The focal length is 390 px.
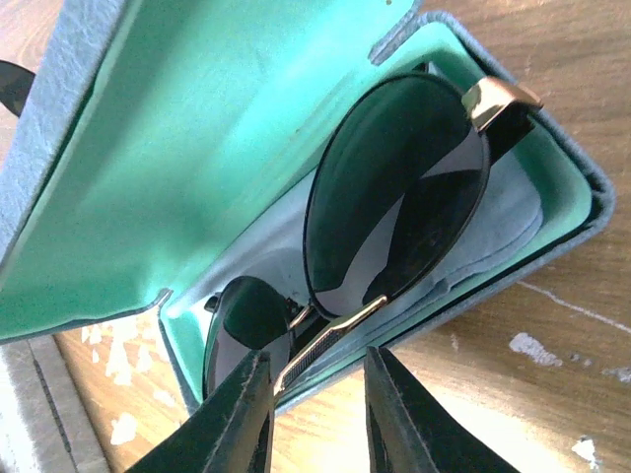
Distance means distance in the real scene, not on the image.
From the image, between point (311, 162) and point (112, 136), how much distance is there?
0.181 feet

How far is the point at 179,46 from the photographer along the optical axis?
0.08m

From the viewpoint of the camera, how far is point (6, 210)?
8.9 cm

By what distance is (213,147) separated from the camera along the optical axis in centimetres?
11.2

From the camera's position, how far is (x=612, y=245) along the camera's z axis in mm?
86

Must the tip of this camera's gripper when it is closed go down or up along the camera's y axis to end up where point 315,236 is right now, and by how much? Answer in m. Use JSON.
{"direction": "up", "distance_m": 0.033}

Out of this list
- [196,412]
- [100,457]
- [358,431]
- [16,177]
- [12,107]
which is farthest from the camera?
[100,457]

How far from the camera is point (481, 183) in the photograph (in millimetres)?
78

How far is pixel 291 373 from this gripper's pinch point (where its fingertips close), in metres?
0.02

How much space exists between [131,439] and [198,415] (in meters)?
0.20

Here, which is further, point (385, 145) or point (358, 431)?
point (358, 431)

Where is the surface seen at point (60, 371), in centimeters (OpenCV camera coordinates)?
(-18.5, 9.7, 27.5)

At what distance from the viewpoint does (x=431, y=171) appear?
0.09 metres

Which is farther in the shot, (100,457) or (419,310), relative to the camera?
(100,457)

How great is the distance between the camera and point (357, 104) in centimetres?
10.3

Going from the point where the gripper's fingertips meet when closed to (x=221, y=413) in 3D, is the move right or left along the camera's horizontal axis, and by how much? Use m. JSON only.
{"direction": "left", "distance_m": 0.016}

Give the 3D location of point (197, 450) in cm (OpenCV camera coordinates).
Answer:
(-1.7, 3.0, 5.4)

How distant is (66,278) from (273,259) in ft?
0.22

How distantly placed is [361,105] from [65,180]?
74mm

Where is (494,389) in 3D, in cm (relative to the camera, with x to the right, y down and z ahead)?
(4.7, 4.0, 10.2)

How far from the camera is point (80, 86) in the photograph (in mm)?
68

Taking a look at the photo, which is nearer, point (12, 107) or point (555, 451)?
point (555, 451)

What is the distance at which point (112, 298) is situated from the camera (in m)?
0.15

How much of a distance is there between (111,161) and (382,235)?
0.07 m

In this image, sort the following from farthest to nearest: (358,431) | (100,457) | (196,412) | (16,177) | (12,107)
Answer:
1. (100,457)
2. (12,107)
3. (358,431)
4. (16,177)
5. (196,412)

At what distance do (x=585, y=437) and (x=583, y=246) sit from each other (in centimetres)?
4.5

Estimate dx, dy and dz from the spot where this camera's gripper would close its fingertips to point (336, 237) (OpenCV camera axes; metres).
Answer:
(0.005, -0.033, 0.005)
